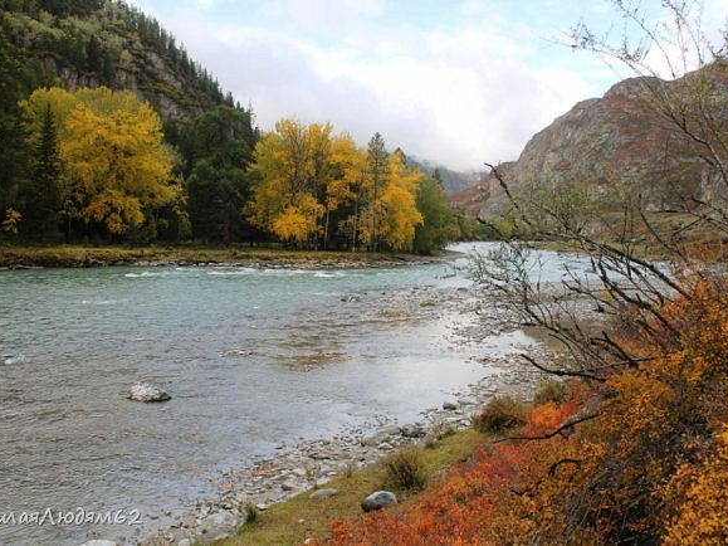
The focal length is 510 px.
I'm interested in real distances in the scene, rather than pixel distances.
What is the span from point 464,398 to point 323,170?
48225mm

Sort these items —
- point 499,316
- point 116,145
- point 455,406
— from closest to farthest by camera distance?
point 499,316 < point 455,406 < point 116,145

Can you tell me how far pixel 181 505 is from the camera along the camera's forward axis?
740cm

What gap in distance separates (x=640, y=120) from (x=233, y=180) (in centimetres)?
5562

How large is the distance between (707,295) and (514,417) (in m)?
5.65

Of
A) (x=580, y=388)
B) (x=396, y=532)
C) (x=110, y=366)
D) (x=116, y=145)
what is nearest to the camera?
(x=396, y=532)

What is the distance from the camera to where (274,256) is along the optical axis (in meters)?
48.4

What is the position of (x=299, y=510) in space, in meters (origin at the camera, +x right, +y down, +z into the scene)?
(-0.89, 3.29, 7.04)

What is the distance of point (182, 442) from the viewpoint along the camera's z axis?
31.4 ft

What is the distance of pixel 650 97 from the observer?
5.38 meters

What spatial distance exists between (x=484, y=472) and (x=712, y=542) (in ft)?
13.3

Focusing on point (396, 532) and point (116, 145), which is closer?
point (396, 532)

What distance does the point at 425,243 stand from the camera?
216 feet

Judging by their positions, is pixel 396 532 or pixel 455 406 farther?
pixel 455 406

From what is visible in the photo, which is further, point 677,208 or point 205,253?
point 205,253

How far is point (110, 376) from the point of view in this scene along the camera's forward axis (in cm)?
1329

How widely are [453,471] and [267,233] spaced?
57.8 m

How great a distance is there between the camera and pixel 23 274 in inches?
1263

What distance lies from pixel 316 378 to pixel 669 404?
1038 cm

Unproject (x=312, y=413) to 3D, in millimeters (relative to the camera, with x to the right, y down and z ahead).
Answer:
(-1157, 3142, 11361)

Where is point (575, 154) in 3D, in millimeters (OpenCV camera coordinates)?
(3153, -1775, 7563)

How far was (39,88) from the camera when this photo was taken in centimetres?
6020

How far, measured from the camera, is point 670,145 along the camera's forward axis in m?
6.51
